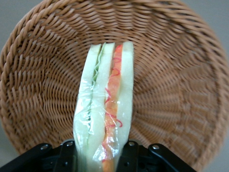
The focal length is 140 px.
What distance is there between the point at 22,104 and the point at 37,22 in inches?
4.59

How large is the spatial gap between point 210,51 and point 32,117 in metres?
0.251

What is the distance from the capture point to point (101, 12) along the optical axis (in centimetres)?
16.0

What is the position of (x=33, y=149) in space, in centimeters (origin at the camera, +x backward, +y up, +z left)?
(-9.9, -4.4, 5.9)

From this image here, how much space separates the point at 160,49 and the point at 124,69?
8.5 centimetres

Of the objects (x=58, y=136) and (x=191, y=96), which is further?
(x=58, y=136)

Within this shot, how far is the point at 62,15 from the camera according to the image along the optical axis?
0.155 meters

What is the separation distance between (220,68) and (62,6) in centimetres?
18.1

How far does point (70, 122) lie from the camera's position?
8.84 inches

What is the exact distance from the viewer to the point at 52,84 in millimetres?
211

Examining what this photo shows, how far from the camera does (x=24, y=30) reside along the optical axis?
0.495 feet

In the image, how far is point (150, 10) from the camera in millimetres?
146

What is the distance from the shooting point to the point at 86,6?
15.0 cm

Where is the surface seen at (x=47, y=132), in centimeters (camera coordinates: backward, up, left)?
(-22.7, -7.2, 11.2)

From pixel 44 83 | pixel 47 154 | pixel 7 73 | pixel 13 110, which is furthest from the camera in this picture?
pixel 44 83

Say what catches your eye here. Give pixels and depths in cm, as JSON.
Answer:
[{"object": "sandwich", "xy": [106, 108], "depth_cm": 11.6}]

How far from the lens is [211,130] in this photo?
176 millimetres

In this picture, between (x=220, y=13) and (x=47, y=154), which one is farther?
(x=220, y=13)
